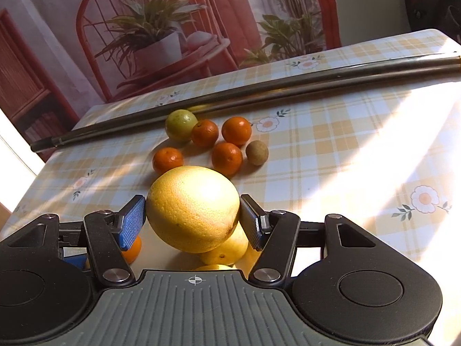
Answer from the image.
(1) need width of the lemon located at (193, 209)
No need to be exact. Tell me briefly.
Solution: The breadth of the lemon located at (193, 209) is about 49 millimetres.
